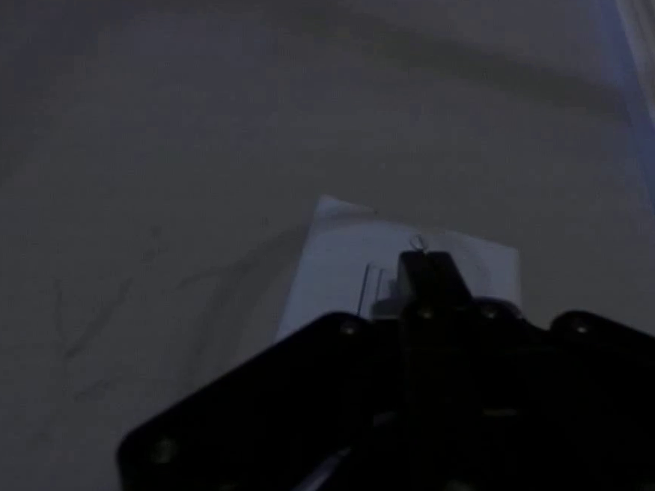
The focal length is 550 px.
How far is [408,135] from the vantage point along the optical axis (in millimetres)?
250

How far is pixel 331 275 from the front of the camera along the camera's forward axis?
19.6 centimetres

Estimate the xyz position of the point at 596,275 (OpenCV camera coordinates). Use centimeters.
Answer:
(10.7, 1.2, 21.9)

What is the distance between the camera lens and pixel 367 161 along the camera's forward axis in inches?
9.23

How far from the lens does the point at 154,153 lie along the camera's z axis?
0.705ft

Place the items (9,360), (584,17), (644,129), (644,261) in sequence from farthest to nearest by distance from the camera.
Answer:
(584,17) → (644,129) → (644,261) → (9,360)

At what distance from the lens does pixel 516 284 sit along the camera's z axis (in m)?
0.208

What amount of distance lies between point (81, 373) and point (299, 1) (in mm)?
228

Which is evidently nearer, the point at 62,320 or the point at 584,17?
the point at 62,320

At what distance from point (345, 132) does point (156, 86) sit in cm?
8.4

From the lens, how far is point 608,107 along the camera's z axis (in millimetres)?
294

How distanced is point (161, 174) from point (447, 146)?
126 millimetres

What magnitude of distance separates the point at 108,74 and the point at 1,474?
0.164m

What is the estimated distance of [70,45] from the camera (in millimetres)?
243

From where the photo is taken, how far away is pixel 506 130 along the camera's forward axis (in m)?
0.265

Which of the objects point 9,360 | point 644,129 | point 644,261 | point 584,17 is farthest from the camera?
point 584,17

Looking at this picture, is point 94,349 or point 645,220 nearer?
point 94,349

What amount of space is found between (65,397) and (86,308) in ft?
0.094

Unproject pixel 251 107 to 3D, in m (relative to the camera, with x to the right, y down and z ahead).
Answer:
(-0.034, -0.061, 0.241)

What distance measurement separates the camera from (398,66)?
11.03 inches

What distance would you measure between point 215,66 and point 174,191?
7.9cm

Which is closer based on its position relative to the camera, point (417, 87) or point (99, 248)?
point (99, 248)

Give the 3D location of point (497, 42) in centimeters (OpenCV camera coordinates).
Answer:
(9.7, -11.6, 31.4)
